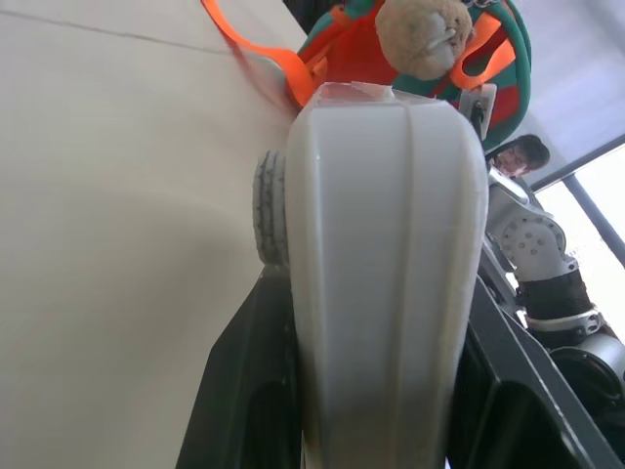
estimated depth of point 520,240: 0.342 m
point 461,50 depth (from camera): 0.346 m
range to point 458,41: 0.338 m
